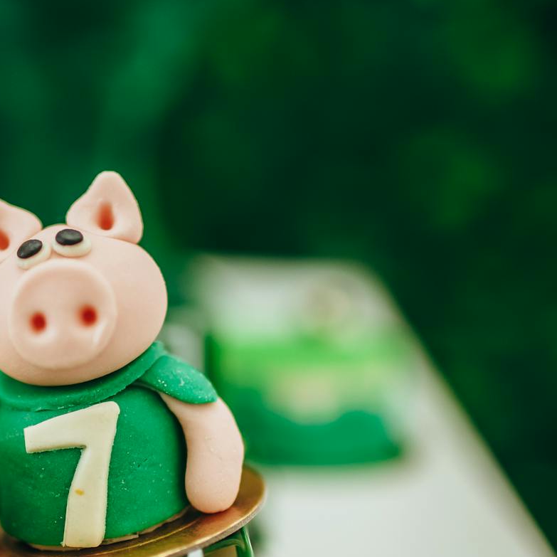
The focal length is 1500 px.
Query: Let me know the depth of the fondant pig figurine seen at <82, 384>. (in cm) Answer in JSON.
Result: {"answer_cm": 21.8}
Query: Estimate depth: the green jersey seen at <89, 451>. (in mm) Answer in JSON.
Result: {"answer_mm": 215}
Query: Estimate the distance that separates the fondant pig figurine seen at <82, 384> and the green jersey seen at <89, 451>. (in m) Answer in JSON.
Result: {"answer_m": 0.010}
